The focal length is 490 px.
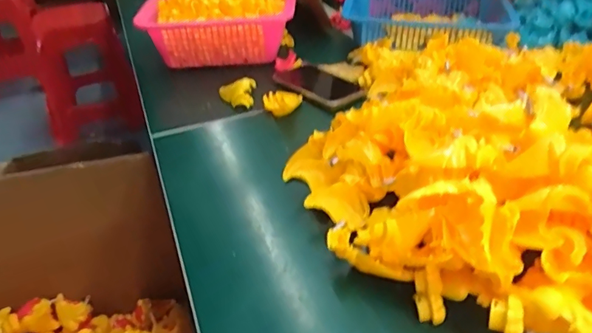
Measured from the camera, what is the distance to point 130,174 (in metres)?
0.88

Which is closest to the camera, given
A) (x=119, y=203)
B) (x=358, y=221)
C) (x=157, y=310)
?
(x=358, y=221)

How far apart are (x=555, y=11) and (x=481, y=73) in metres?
0.26

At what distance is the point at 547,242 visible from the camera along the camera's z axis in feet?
1.17

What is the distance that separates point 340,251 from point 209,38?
48.0cm

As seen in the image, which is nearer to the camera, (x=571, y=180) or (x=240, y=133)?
(x=571, y=180)

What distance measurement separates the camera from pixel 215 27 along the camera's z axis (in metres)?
0.76

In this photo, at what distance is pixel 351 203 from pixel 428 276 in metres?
0.13

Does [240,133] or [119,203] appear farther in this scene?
[119,203]

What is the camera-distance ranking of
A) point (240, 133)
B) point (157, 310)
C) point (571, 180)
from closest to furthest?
point (571, 180) < point (240, 133) < point (157, 310)

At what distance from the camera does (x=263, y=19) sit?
0.75 meters

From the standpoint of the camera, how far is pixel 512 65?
2.204 ft

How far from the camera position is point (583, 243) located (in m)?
0.35

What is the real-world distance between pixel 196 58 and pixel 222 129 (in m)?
0.18

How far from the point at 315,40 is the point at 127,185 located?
0.44 metres

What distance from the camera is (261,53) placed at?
822 millimetres

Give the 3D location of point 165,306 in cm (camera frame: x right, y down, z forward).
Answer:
(-21.7, 23.3, 80.9)

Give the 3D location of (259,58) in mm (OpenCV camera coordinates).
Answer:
(-63, -185, 834)

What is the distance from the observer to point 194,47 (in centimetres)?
78.1

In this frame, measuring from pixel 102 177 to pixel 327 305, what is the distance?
0.54 metres

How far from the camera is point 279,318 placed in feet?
1.69

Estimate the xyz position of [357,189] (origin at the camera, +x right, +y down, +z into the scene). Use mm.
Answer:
(61, 24, 488)

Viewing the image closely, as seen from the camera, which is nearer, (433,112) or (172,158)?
(433,112)
